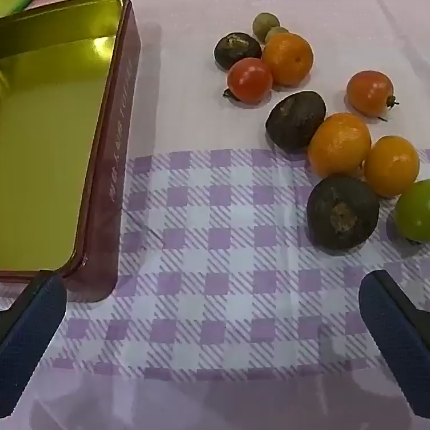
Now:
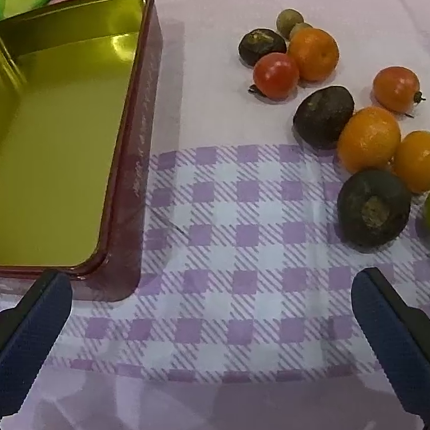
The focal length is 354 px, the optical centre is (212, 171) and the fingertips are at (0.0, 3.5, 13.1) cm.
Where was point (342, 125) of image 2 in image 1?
[312, 131]
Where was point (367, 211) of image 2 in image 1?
[335, 216]
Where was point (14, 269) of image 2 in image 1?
out of view
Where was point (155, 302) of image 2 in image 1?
[131, 303]
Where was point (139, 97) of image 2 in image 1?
[115, 103]
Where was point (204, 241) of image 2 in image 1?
[178, 244]
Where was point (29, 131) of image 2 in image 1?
[10, 134]
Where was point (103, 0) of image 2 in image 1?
[83, 4]
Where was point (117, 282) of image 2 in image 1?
[95, 284]
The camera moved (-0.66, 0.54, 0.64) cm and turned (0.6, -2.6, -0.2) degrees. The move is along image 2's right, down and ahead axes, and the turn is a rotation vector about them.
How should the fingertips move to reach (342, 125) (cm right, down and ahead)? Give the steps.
In image 1: (312, 131)
Lens distortion: too large to triangulate
Depth by eye ~ 20.7 cm
Right of the camera ~ 8.0 cm
Down from the camera ~ -2.8 cm
Offset = (right, down, depth) - fingertips = (8.0, -2.8, 20.7) - (0.0, 3.5, 13.1) = (8.0, -6.3, 7.6) cm
Between the fingers? no
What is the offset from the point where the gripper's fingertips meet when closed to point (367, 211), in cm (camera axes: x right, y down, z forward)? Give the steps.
In image 1: (335, 216)
Lens distortion: too large to triangulate
Depth by eye ~ 17.4 cm
Right of the camera ~ 8.2 cm
Down from the camera ~ 2.2 cm
Offset = (right, down, depth) - fingertips = (8.2, 2.2, 17.4) - (0.0, 3.5, 13.1) = (8.2, -1.3, 4.3) cm
Between the fingers? no
